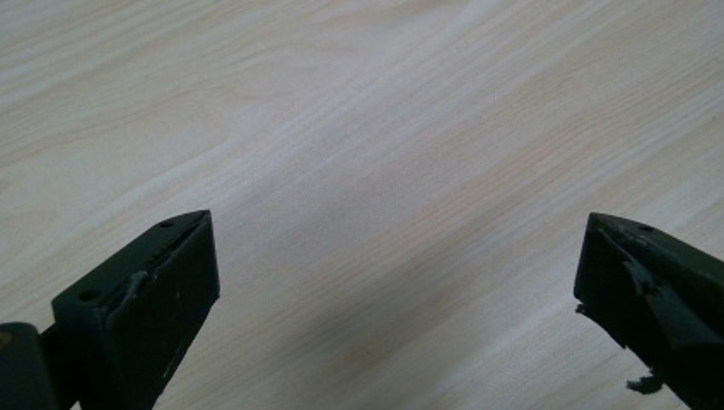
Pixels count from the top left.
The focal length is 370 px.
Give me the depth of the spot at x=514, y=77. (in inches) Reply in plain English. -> 6.3 in from the camera.
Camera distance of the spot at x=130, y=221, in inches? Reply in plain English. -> I'd say 5.7 in.
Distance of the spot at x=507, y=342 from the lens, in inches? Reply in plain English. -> 5.3 in or so.
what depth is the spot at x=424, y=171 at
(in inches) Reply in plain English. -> 5.9 in or so.
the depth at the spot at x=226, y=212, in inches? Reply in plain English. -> Depth: 5.7 in.
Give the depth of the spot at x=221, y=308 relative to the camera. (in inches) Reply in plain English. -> Around 5.4 in.
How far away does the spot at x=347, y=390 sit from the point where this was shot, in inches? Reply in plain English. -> 5.2 in or so.
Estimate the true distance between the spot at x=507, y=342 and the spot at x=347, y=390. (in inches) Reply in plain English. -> Straight line: 2.4 in.
